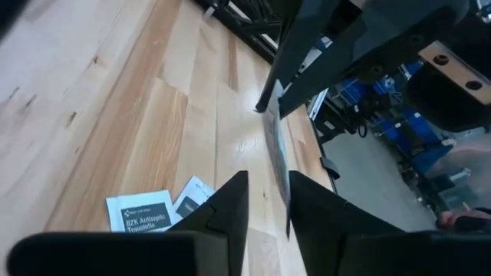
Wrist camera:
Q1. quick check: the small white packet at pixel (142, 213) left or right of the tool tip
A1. left

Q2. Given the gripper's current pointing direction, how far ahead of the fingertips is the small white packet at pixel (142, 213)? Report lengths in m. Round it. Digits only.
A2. 0.06

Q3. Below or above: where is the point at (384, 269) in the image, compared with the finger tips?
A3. below

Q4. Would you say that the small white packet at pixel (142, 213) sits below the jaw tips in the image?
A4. yes

